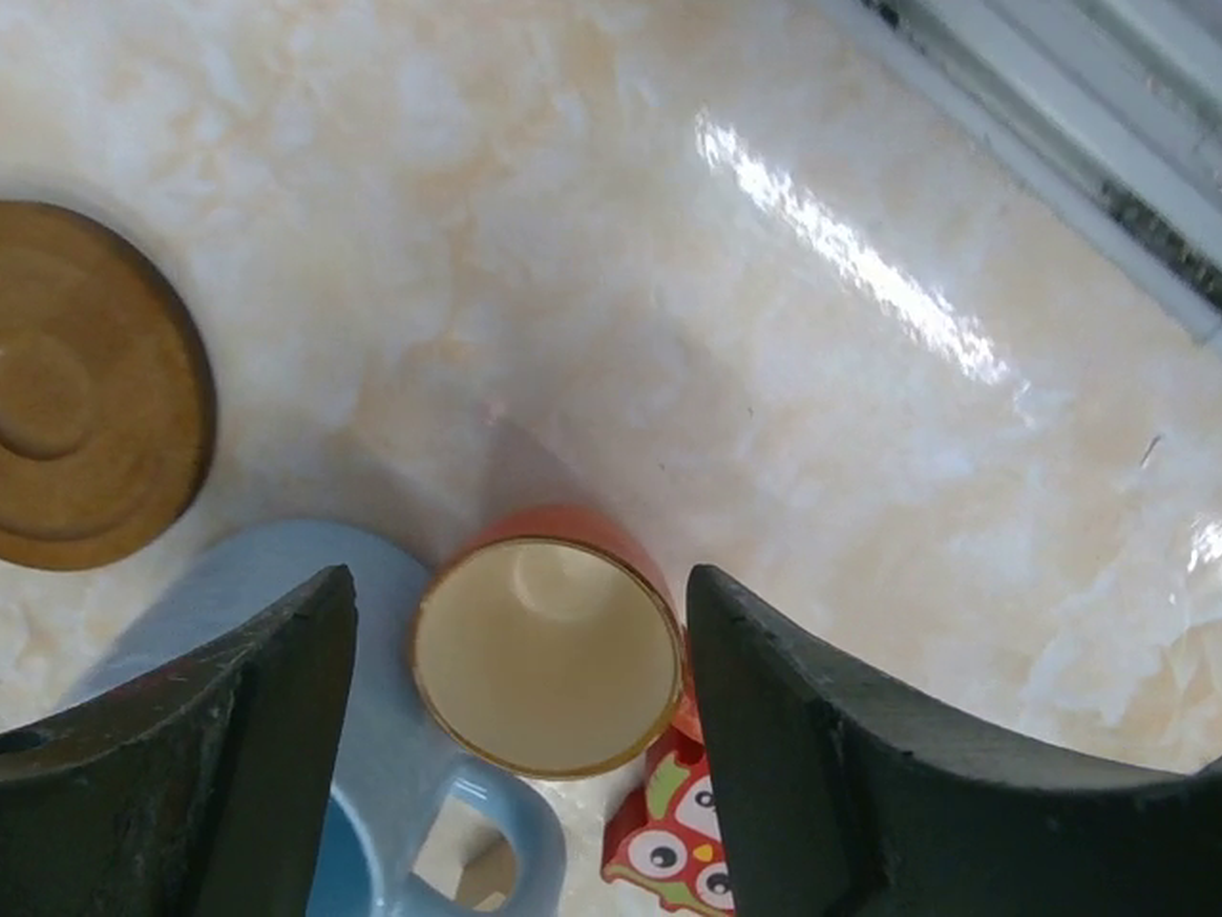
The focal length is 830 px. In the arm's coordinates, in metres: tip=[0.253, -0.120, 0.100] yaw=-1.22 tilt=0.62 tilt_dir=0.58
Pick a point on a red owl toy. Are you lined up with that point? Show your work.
Red owl toy: pixel (671, 839)
Going straight down, the gripper lands at: (574, 455)
Error right in the image ≈ 0.034 m
Error up in the image ≈ -0.115 m
Image right, in the arm's axes = (cos(yaw), sin(yaw)) = (cos(-1.22), sin(-1.22)) = (0.344, -0.939)
Image up, in the arm's axes = (-sin(yaw), cos(yaw)) = (0.939, 0.344)
Move = error right * image right + error up * image up = 0.034 * (0.344, -0.939) + (-0.115) * (0.939, 0.344) = (-0.096, -0.071) m
Target = tip + move = (0.253, -0.120) + (-0.096, -0.071) = (0.157, -0.191) m
Distance to move = sqrt((-0.096)^2 + (-0.071)^2) = 0.119 m
Lined up (within 0.02 m)? 0.119 >= 0.02, so no
